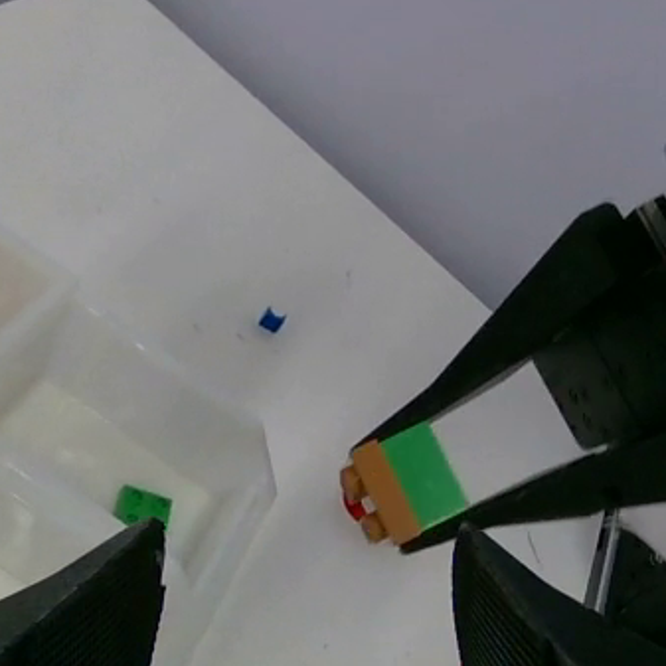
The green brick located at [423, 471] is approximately 1.6 cm in width.
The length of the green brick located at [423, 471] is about 3.1 cm.
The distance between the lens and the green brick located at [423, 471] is 24.7 cm.
